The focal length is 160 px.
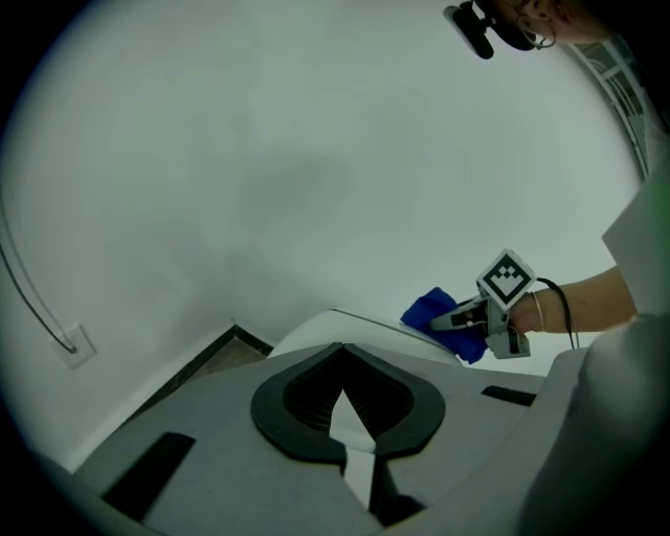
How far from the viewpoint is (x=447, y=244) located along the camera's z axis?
0.434 metres

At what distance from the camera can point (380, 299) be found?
20.71 inches

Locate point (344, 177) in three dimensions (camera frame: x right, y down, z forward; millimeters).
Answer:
(21, -275, 445)

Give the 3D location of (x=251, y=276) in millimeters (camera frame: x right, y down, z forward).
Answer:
(-354, 40, 602)

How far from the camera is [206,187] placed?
13.67 inches

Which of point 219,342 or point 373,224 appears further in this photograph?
point 219,342

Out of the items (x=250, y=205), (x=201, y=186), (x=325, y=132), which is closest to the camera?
(x=201, y=186)

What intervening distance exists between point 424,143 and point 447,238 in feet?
0.975

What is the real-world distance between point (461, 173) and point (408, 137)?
0.192m

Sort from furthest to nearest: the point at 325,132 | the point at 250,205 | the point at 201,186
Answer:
1. the point at 250,205
2. the point at 325,132
3. the point at 201,186

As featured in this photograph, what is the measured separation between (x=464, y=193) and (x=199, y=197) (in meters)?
0.772

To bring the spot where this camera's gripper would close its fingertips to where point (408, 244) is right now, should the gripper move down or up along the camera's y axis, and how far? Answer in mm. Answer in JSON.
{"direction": "up", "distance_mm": 124}

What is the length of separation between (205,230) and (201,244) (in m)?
0.045

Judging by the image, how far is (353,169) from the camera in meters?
0.433

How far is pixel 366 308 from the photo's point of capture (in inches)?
21.29

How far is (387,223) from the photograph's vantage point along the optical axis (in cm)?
45.8

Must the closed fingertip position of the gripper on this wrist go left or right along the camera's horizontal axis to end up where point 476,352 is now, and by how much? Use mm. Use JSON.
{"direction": "right", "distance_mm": 229}

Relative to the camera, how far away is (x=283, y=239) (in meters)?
0.534

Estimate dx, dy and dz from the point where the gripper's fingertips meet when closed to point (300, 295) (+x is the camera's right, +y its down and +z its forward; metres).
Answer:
(-0.147, 0.054, 0.470)

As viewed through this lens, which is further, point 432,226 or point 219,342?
point 219,342

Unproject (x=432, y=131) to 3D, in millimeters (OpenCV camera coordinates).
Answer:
(288, -414, 348)

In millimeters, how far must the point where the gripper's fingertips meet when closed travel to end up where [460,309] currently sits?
224

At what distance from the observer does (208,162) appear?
1.030 ft

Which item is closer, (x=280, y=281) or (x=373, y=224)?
(x=373, y=224)

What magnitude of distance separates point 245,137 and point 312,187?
289 mm

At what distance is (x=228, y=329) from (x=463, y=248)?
1036 mm

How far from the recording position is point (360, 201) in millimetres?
456
